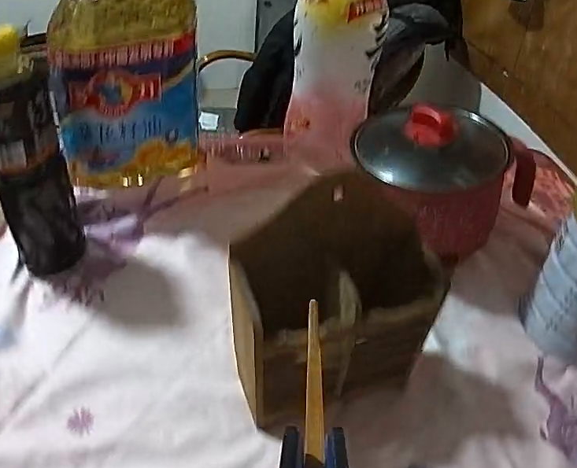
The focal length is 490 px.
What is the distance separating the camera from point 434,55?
1.195 metres

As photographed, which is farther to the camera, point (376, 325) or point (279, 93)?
point (279, 93)

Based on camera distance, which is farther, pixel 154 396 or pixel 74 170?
pixel 74 170

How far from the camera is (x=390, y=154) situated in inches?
18.71

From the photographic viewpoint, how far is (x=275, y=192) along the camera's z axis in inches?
23.49

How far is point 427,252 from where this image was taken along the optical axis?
347 mm

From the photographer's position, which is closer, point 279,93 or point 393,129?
point 393,129

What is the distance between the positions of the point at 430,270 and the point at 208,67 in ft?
7.678

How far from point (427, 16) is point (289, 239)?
0.898 meters

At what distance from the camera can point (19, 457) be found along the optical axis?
327 mm

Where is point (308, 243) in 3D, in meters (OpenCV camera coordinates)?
(0.014, 0.006, 0.332)

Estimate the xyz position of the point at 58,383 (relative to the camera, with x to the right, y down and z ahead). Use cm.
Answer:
(-21.0, 12.7, 38.8)

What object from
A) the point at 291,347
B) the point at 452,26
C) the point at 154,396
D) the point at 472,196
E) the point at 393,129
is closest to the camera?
the point at 291,347

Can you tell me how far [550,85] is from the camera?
0.833 m

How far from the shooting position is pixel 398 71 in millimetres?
998

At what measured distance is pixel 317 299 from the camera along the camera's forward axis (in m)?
0.348

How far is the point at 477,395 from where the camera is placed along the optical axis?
1.343 feet

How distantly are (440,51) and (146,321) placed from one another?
1082mm

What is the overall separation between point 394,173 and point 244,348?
0.740 ft

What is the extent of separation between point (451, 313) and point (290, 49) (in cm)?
84.0

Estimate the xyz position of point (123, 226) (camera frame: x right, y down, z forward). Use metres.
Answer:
(-0.191, -0.014, 0.542)

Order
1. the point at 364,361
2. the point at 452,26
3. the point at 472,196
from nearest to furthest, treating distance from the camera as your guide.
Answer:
the point at 364,361 → the point at 472,196 → the point at 452,26

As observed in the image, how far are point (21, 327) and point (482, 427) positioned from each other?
456mm
